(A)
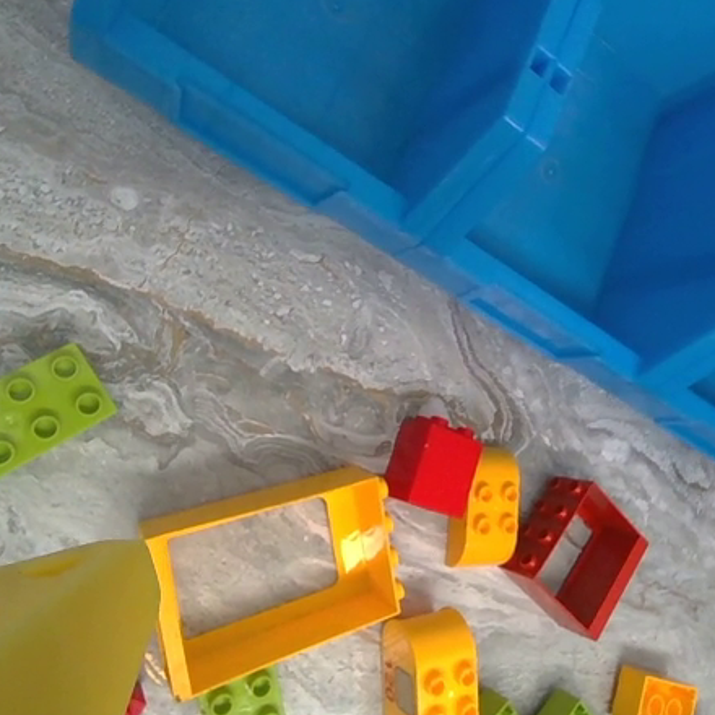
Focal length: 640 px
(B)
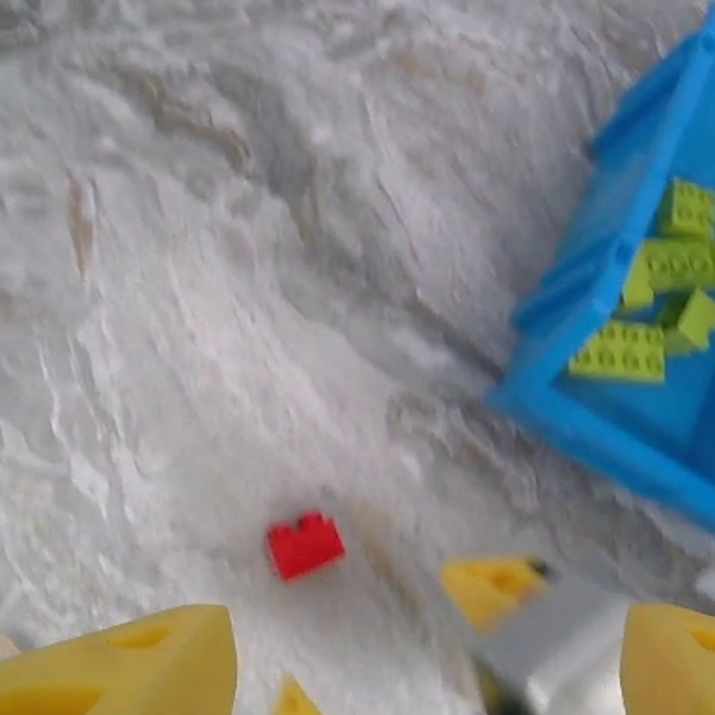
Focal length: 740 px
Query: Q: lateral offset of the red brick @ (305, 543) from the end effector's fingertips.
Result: left by 5.6 cm
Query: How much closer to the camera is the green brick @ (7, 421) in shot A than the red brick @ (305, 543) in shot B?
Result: 11.4 cm
